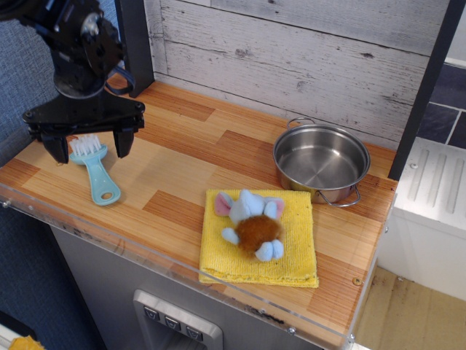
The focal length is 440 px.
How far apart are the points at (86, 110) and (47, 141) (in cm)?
5.2
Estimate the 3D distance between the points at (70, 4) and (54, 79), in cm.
9.5
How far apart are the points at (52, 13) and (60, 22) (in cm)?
0.6
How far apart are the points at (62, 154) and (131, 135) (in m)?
0.067
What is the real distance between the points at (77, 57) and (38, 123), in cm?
9.1
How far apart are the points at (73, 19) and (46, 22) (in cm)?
1.7
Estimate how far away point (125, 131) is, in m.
0.407
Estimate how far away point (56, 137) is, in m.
0.392
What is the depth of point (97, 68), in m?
0.324
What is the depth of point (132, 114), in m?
0.398
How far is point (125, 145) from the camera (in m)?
0.427
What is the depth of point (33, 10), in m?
0.248
